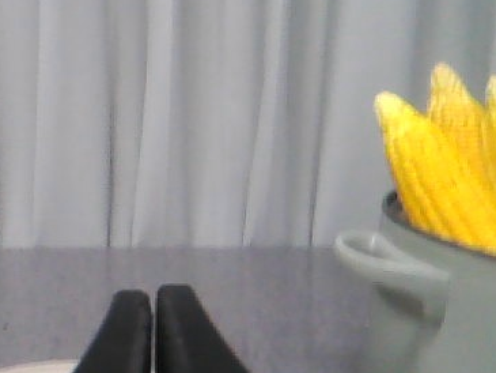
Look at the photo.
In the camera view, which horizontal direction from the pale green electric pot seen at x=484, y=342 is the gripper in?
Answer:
left
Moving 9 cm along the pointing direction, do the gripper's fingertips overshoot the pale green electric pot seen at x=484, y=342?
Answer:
no
